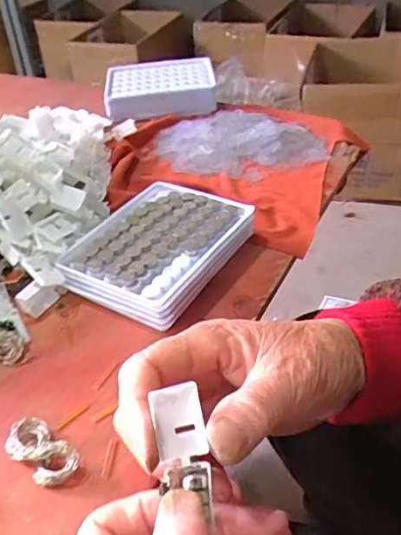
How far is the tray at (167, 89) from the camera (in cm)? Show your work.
Edge pixels: (103, 94), (216, 84)
Physical span ~ 14.0 cm
Span in pixels = sqrt((216 - 103)**2 + (94 - 84)**2) = 113 px
Focal length ~ 510 px
Distance = focal length * physical span / span in pixels = 510 * 14.0 / 113 = 63.2 cm
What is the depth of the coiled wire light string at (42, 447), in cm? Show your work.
Edge pixels: (13, 423), (69, 479)
Physical span ~ 4.1 cm
Span in pixels = sqrt((69 - 13)**2 + (479 - 423)**2) = 79 px
Distance = focal length * physical span / span in pixels = 510 * 4.1 / 79 = 26.5 cm
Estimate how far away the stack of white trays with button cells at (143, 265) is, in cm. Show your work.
Edge pixels: (56, 265), (253, 207)
Physical span ~ 15.4 cm
Span in pixels = sqrt((253 - 56)**2 + (265 - 207)**2) = 205 px
Distance = focal length * physical span / span in pixels = 510 * 15.4 / 205 = 38.3 cm
